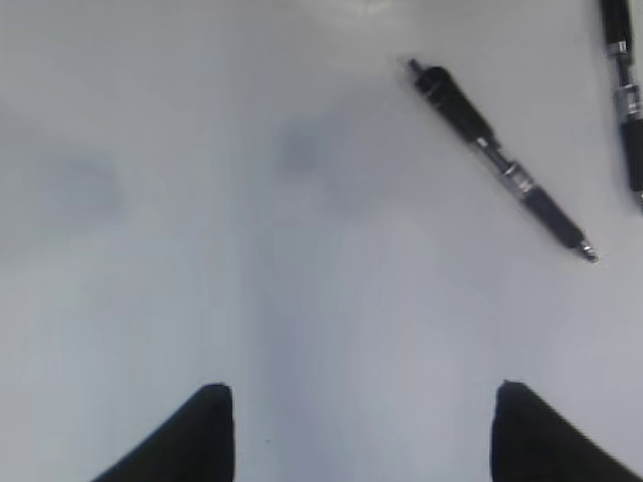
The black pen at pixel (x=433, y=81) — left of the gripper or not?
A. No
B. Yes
A
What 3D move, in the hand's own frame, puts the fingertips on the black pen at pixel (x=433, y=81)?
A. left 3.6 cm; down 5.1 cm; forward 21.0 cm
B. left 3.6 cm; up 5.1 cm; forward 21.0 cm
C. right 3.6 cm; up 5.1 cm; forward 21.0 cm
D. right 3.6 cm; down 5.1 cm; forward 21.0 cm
C
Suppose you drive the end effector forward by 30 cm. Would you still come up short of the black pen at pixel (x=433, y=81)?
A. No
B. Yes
A
